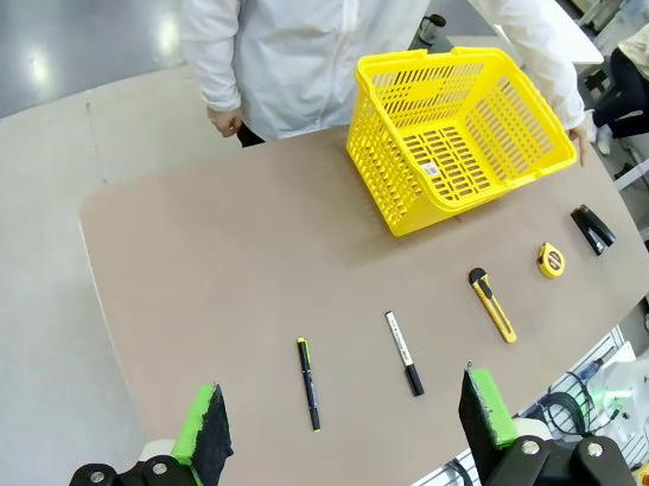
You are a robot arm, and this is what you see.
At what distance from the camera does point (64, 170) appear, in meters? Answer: Approx. 1.465 m.
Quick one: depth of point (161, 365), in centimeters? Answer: Approx. 53.7 cm.
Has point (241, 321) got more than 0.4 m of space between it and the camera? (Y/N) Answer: Y.
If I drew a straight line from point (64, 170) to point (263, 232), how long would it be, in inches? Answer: Approx. 49.9 in.
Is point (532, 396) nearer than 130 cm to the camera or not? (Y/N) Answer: Y.
